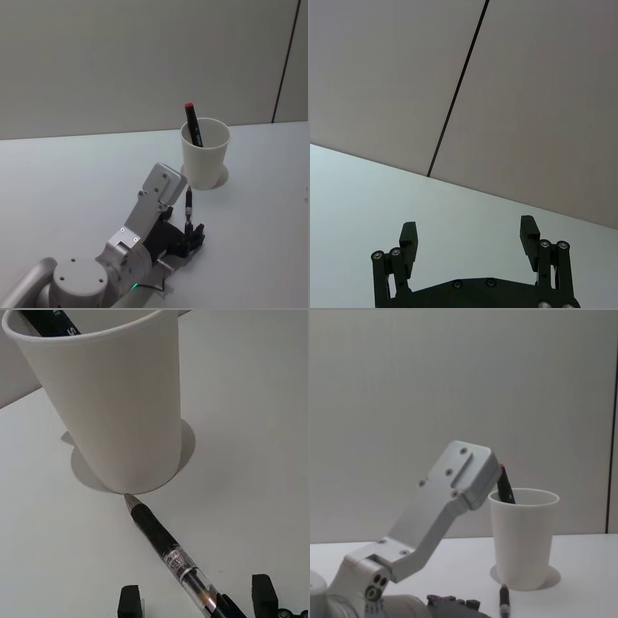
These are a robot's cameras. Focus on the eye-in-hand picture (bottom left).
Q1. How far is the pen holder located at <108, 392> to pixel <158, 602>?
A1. About 10.3 centimetres.

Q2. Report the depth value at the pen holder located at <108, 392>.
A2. About 16.6 centimetres.

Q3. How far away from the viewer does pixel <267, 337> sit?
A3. About 36.1 centimetres.

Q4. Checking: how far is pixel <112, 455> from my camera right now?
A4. About 20.3 centimetres.

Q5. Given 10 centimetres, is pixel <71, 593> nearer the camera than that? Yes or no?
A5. No.

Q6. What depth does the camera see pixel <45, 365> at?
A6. About 16.0 centimetres.

